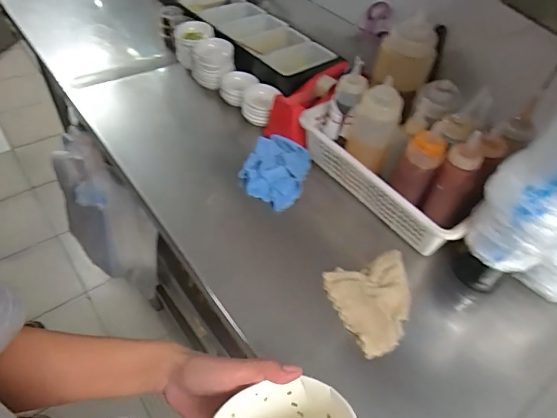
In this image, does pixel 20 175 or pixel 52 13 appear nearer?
pixel 52 13

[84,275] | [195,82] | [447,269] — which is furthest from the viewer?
[84,275]

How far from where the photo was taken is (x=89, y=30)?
1064mm

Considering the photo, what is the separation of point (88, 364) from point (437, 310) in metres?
0.506

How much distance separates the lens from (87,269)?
5.277 ft

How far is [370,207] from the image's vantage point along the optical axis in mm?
649

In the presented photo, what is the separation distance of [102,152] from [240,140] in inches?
11.75

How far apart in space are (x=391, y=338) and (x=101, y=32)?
1.021 m

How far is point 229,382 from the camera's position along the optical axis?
320 mm

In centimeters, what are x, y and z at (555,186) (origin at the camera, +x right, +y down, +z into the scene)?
(28.3, -2.3, 41.4)

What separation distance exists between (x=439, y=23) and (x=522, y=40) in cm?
14.4

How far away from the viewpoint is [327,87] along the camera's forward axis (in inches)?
28.59

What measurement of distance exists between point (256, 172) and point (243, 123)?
0.695 feet

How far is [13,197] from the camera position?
1.864m

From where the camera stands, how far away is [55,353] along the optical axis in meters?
0.342

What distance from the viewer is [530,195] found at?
16.88 inches

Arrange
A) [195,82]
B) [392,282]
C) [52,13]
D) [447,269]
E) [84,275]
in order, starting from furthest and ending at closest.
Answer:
[84,275], [52,13], [195,82], [447,269], [392,282]

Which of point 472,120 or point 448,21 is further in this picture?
point 448,21

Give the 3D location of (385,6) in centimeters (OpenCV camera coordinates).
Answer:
(19.3, -36.5, 73.1)

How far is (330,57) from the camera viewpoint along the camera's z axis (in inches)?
32.31

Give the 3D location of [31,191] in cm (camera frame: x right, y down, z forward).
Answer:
(-113.8, -8.0, 187.1)

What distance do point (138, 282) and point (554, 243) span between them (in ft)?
3.104

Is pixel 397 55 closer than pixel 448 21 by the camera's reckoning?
Yes
